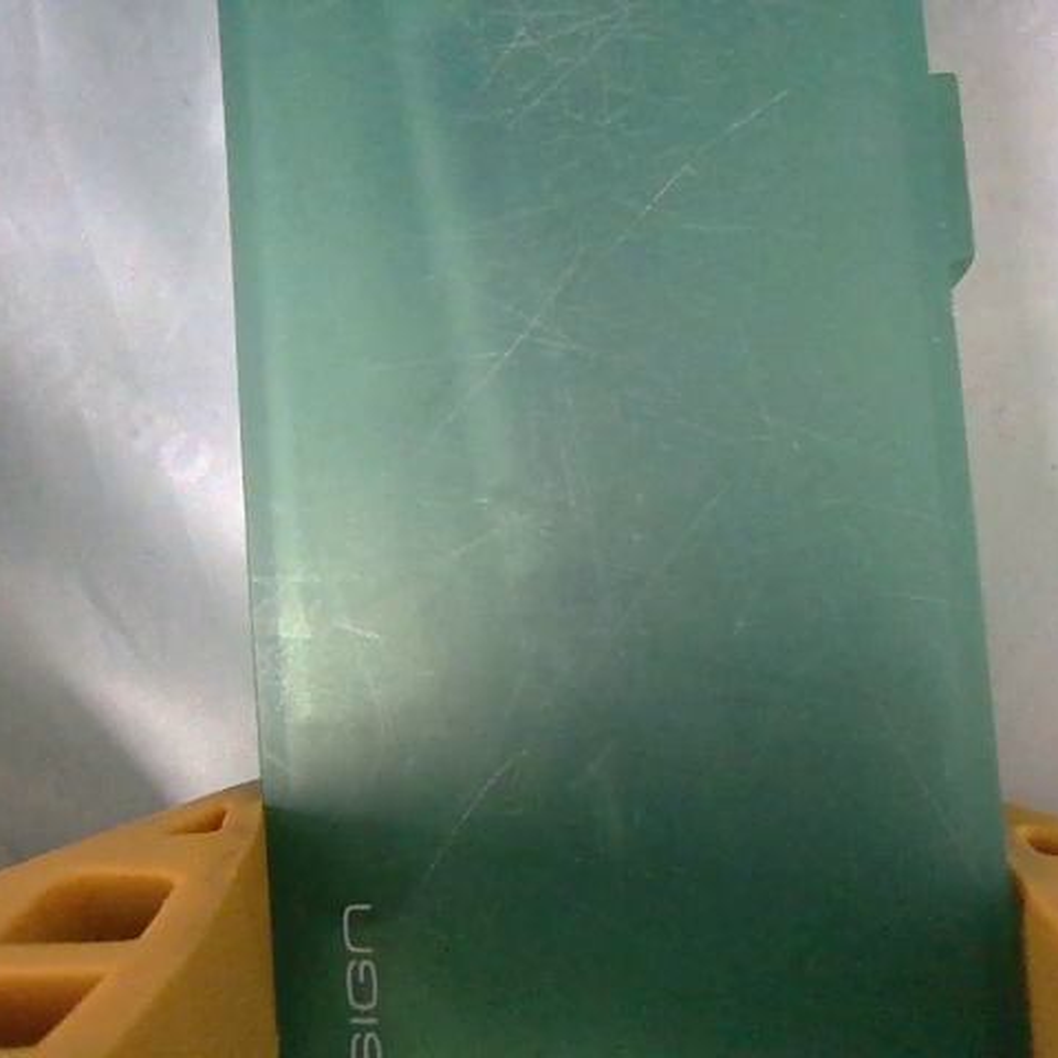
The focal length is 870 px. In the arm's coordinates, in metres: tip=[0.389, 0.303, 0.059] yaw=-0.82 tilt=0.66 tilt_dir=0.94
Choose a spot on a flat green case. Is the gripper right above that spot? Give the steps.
Flat green case: pixel (624, 549)
Spot straight below the gripper: (647, 836)
Error right in the image ≈ 0.001 m
Error up in the image ≈ 0.029 m
Image right, in the arm's axes = (cos(yaw), sin(yaw)) = (cos(-0.82), sin(-0.82)) = (0.682, -0.731)
Image up, in the arm's axes = (-sin(yaw), cos(yaw)) = (0.731, 0.682)
Move = error right × image right + error up × image up = 0.001 × (0.682, -0.731) + 0.029 × (0.731, 0.682) = (0.022, 0.019) m
New position = tip + move = (0.389, 0.303) + (0.022, 0.019) = (0.411, 0.322) m
Length of the move = √(0.022² + 0.019²) = 0.029 m
Lined up (within 0.02 m)? 0.029 ≥ 0.02, so no
